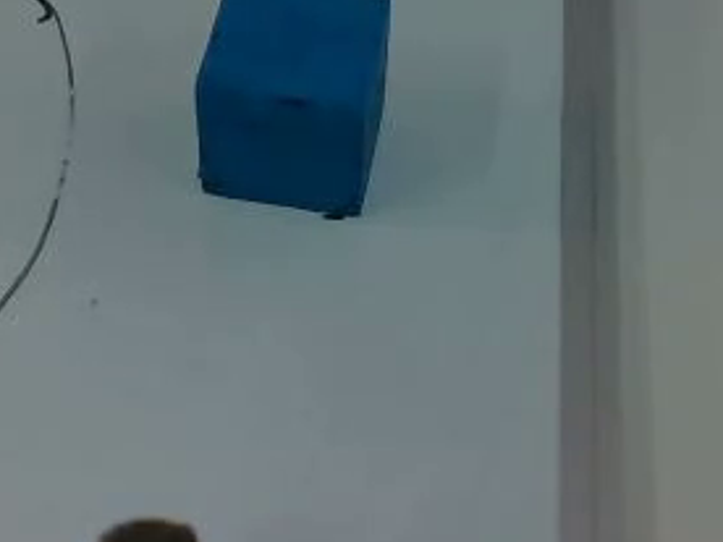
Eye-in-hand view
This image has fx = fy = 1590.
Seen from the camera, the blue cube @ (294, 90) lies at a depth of 44 centimeters.
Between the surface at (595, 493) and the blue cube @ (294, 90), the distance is 14 centimeters.
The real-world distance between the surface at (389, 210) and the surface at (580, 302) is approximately 6 centimeters.
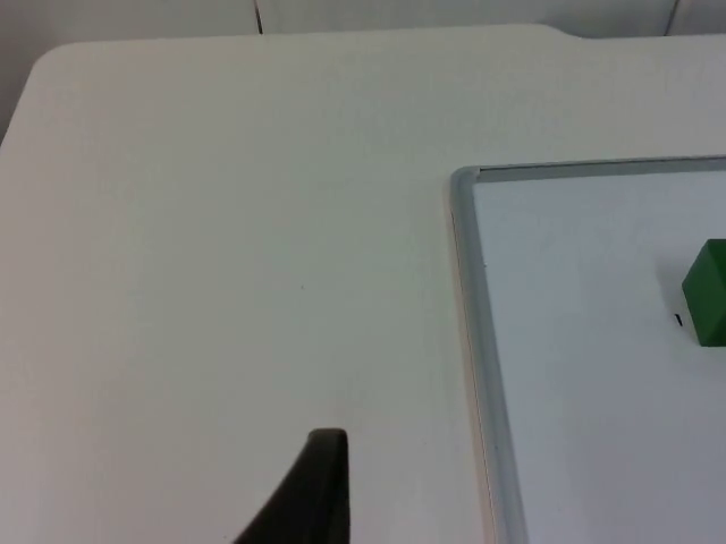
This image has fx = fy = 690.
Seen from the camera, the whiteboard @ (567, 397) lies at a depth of 43 centimeters.
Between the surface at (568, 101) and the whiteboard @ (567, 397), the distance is 28 centimeters.
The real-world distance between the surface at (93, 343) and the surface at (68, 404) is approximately 4 centimeters.
